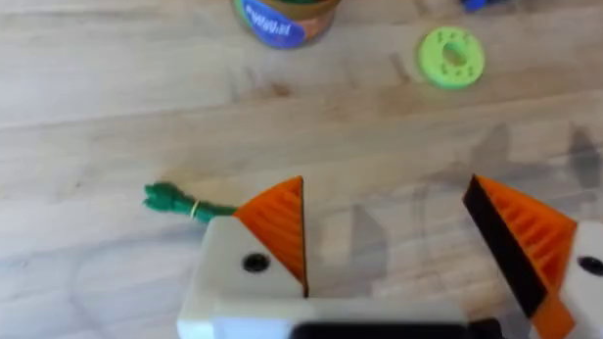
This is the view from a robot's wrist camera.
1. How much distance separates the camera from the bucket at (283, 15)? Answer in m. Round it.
0.38 meters, roughly.
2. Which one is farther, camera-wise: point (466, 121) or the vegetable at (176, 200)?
The more distant is point (466, 121).
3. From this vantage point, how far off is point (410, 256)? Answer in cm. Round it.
Close to 43 centimeters.
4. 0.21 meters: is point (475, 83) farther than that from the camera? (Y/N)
Y
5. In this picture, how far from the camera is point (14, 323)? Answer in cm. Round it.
Looks like 35 centimeters.
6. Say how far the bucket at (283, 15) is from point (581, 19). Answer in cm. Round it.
Looks like 50 centimeters.
